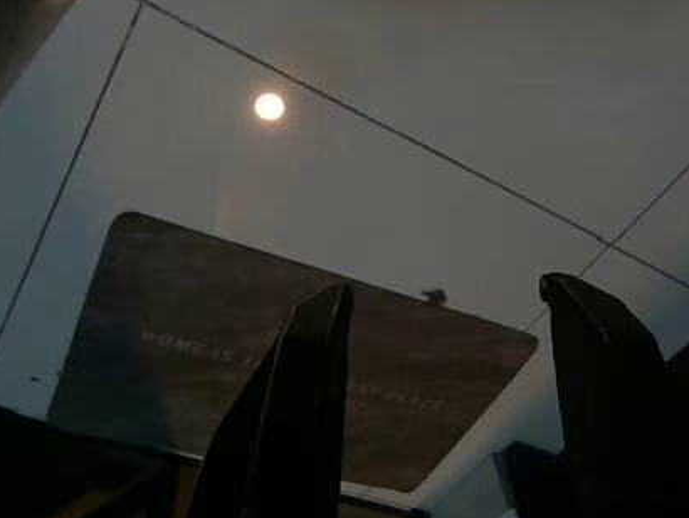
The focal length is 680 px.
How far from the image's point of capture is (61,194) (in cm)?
73.2

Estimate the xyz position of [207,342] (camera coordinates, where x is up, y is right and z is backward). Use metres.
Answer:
(-0.101, -0.169, -0.869)

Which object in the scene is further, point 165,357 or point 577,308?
point 165,357

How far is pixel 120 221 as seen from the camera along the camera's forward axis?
0.75m

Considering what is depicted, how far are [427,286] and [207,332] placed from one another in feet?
0.90

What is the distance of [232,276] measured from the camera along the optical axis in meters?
0.81

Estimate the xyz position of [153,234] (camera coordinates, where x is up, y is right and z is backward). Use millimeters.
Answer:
(28, -209, -767)

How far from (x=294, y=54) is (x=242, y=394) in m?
0.59

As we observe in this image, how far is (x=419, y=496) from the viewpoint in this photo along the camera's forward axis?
43.59 inches

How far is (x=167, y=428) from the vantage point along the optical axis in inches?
38.09

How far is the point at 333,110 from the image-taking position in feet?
2.22

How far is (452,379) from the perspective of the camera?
925 millimetres

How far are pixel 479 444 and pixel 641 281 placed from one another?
355mm

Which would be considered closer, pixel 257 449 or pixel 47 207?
pixel 257 449

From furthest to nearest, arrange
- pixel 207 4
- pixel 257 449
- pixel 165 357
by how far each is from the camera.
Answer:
pixel 165 357
pixel 207 4
pixel 257 449

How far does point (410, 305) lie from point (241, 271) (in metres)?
0.21

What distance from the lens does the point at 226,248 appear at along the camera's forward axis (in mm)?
781

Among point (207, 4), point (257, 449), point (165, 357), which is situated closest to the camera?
point (257, 449)

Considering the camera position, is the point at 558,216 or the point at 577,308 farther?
the point at 558,216

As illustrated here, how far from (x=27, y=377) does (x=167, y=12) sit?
52.3 centimetres

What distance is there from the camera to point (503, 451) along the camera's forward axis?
104.2 centimetres

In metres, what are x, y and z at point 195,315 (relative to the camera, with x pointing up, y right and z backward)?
(-0.066, -0.178, -0.841)

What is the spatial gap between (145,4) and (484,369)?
1.995ft
